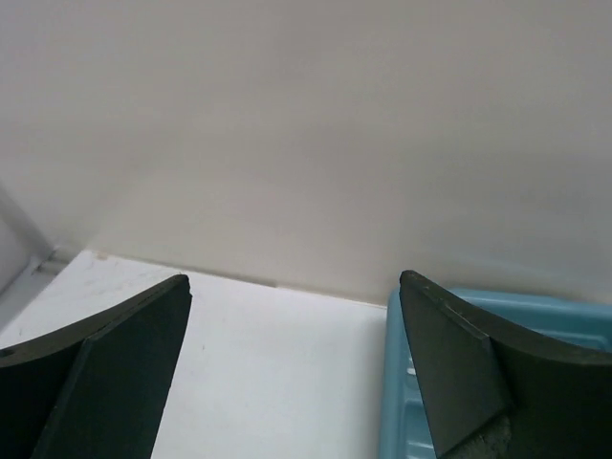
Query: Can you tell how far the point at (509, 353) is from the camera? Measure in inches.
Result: 2.7 inches.
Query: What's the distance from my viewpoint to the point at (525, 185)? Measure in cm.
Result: 39.7 centimetres.
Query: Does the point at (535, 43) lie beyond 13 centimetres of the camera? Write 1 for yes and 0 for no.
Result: 1
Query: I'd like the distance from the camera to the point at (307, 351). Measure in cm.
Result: 55.4 centimetres.
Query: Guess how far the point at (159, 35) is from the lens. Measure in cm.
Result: 38.8 centimetres.
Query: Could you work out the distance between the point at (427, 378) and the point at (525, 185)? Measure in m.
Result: 0.355 metres.
